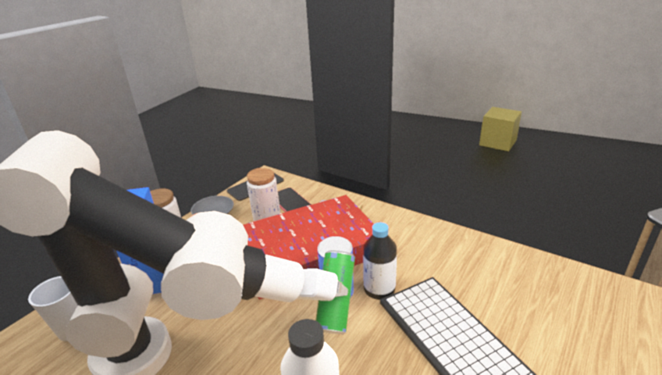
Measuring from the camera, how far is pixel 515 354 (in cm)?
73.6

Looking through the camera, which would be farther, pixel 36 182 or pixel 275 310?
pixel 275 310

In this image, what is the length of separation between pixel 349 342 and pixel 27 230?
1.728 feet

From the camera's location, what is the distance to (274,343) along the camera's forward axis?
2.559ft

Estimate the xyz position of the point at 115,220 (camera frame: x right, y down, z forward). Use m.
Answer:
(-0.275, 0.042, 0.547)

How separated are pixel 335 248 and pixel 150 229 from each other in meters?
0.36

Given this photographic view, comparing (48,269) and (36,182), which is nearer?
(36,182)

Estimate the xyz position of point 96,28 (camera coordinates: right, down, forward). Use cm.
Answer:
(-97.3, -65.9, 178.3)

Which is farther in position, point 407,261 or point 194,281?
point 407,261

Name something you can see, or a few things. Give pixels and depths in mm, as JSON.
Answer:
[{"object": "can", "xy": [338, 306], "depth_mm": 700}, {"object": "bowl", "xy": [213, 205], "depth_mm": 1173}, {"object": "jar", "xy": [263, 193], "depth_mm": 1022}, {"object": "cup", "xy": [57, 309], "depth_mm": 759}]

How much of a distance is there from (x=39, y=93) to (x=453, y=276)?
167.9 cm

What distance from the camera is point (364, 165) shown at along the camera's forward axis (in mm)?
2967

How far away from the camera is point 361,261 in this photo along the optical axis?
948 mm

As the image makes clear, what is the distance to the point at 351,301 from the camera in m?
0.86

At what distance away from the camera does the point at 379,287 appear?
839 mm

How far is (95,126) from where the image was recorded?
1.89 meters

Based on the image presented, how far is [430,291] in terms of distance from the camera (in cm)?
84.7

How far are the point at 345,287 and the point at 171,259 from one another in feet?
0.93
